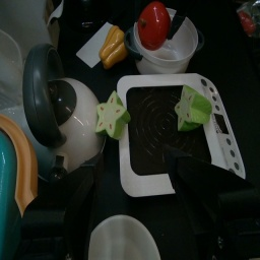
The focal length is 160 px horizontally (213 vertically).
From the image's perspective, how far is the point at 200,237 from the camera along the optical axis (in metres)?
0.100

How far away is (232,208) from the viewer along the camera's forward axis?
0.071 meters

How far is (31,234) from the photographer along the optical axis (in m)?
0.068

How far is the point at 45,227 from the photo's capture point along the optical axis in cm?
6.8

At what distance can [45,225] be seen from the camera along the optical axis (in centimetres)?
6.8

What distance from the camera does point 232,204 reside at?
0.235ft
